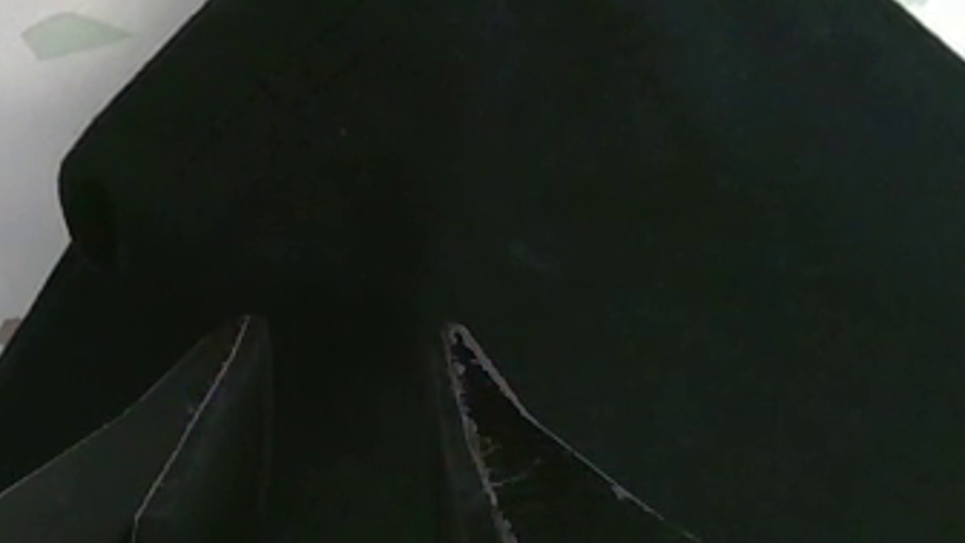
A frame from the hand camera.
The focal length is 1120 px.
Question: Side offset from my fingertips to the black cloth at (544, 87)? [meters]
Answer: 0.03 right

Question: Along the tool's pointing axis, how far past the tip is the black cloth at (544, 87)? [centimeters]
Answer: 5

